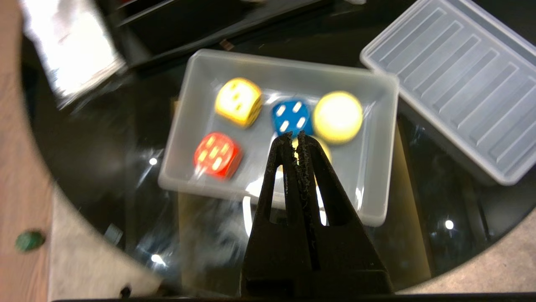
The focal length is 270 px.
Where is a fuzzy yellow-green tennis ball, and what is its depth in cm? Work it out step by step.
Pixel: (337, 113)
Endpoints: (337, 91), (337, 144)
Span in the image = 144 - 91 = 53 px
Actual span ≈ 6.7 cm
Depth = focal length * actual span / span in the image = 270 * 6.7 / 53 = 34.1 cm
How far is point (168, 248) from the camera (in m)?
0.38
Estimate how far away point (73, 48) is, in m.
0.42
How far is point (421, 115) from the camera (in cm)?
39.0
